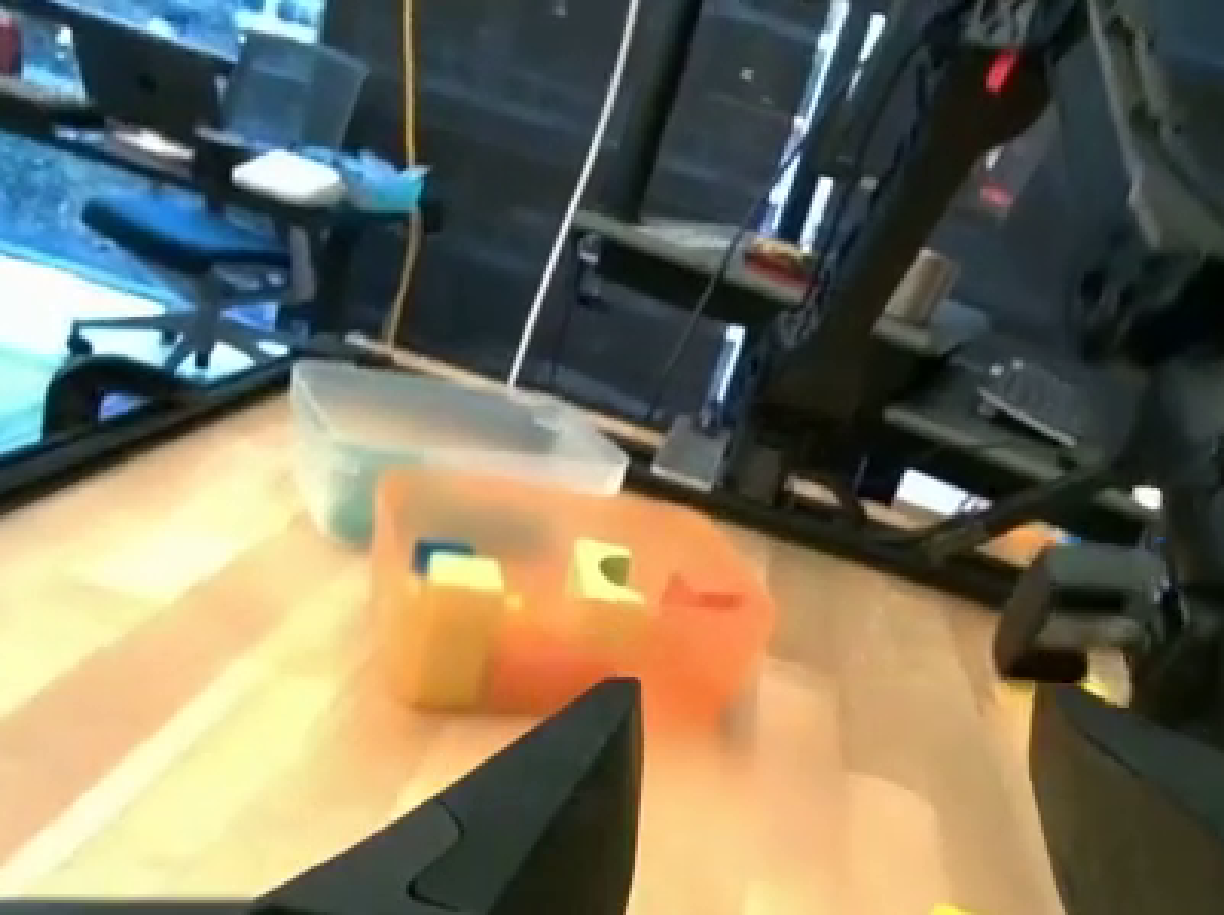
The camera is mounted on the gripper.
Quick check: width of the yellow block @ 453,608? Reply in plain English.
Around 4.2 cm across.
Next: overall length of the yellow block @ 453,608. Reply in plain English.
My estimate is 6.8 cm.
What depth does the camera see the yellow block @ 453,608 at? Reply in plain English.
Depth: 42.3 cm.
